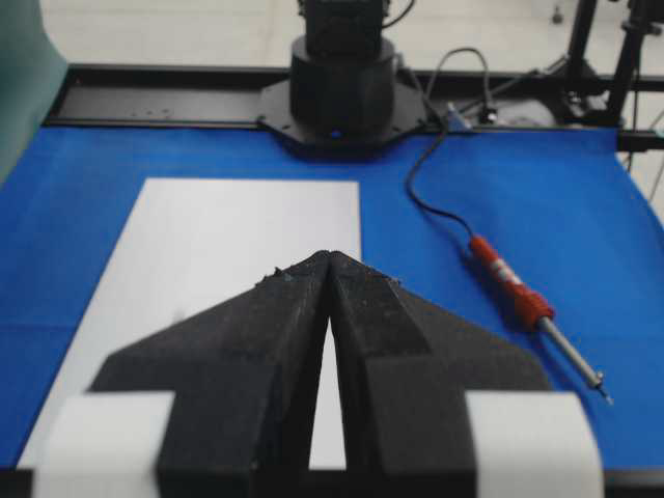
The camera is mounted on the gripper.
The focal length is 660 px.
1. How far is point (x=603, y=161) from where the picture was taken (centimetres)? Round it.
61 centimetres
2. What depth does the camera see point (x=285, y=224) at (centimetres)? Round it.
53 centimetres
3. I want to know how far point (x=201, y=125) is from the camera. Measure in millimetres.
650 millimetres
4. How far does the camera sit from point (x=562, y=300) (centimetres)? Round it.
46 centimetres
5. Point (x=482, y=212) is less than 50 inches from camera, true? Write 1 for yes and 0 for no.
1
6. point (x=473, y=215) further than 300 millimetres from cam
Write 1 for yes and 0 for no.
1
